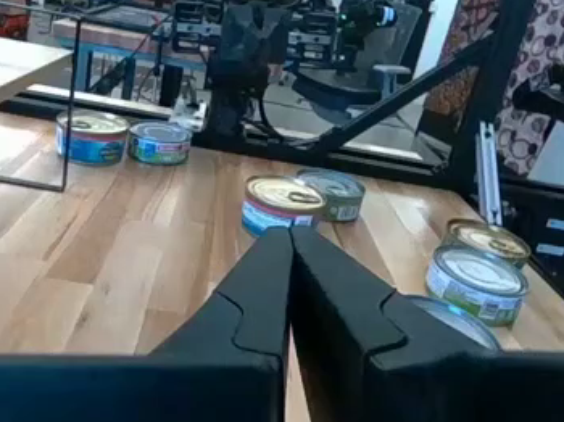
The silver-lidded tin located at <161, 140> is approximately 8 centimetres in width.
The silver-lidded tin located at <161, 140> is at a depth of 66 centimetres.
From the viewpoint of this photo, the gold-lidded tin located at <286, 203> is 54 centimetres away.
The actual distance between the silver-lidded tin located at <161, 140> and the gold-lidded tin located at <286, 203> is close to 20 centimetres.
